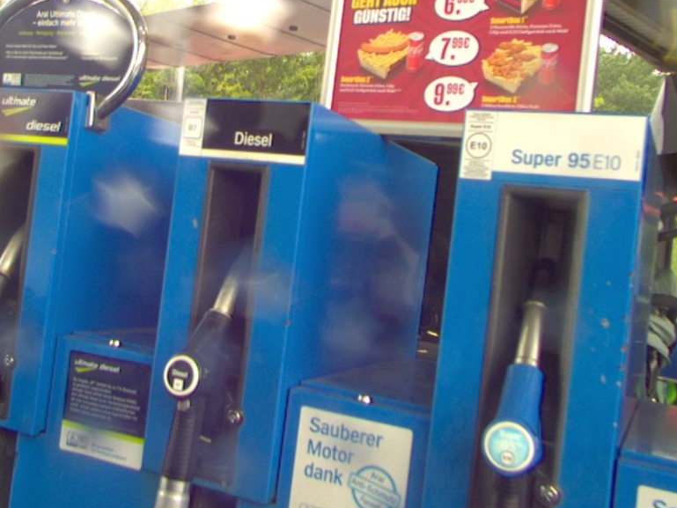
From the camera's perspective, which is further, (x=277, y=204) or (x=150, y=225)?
(x=150, y=225)

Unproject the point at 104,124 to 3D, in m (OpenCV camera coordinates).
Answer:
(-0.36, -0.19, 1.29)

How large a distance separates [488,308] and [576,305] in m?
0.21

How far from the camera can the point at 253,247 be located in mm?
1903

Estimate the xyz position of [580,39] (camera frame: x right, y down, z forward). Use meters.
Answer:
(0.32, -0.29, 1.26)

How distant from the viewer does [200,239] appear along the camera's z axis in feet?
5.33

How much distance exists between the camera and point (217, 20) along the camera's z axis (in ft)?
44.4

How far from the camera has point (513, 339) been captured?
90.5 inches

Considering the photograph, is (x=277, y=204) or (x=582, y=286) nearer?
(x=277, y=204)

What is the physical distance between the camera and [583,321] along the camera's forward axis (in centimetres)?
236

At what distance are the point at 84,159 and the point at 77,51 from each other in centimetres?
23

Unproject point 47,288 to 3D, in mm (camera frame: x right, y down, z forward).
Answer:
(-992, 116, 2863)

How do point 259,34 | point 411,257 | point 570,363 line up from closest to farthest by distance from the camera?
point 411,257
point 570,363
point 259,34

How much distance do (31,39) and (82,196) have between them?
29cm

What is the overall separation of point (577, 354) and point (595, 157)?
1161 millimetres

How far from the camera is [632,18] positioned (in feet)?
4.41

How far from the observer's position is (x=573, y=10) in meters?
1.24

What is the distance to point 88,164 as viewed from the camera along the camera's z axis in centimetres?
135

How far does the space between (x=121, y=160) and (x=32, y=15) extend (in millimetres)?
272

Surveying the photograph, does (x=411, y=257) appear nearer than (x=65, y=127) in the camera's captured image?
No

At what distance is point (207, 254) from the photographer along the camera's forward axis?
1.78 metres

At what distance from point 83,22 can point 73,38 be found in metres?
0.11

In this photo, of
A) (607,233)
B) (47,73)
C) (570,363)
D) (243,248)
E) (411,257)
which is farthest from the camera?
(570,363)
